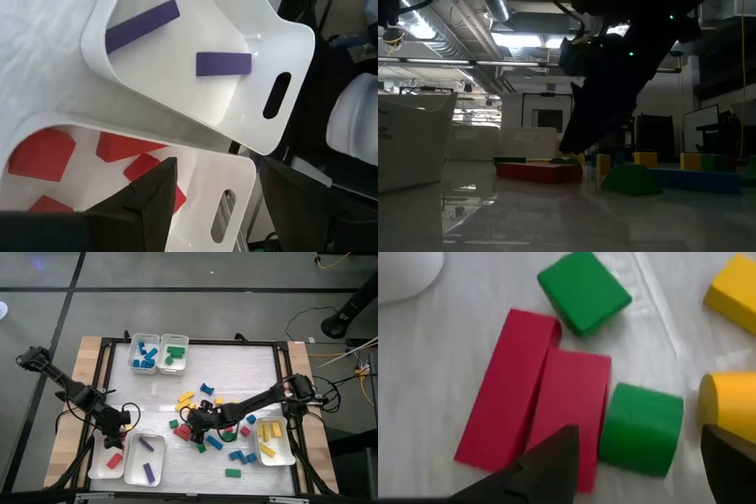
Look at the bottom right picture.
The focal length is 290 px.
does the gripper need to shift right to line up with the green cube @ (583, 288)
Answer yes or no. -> No.
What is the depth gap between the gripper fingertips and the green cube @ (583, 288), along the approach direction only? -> 4.6 centimeters.
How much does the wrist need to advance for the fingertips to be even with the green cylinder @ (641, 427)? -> 0.7 centimeters.
